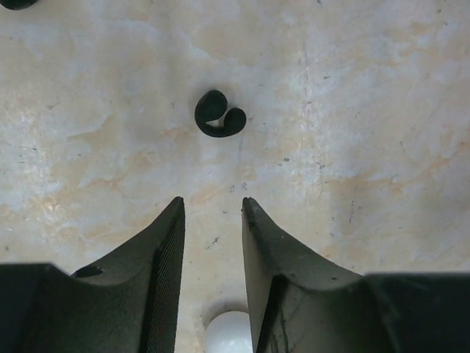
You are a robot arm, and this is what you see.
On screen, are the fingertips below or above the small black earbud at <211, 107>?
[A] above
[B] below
B
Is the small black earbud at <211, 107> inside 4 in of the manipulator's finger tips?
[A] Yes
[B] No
A
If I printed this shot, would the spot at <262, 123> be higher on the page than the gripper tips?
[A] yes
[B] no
A
